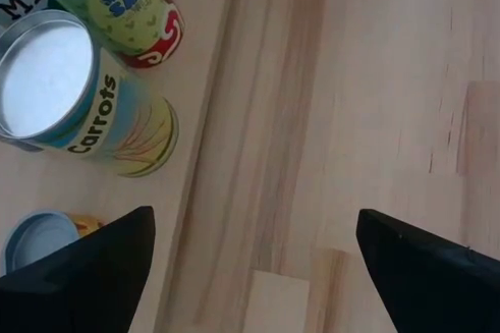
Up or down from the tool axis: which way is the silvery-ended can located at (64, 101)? up
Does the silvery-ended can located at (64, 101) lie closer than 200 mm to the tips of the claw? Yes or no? yes
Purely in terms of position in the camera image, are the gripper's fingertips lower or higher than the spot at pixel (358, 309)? higher
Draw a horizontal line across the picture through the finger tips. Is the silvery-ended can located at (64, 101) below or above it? above
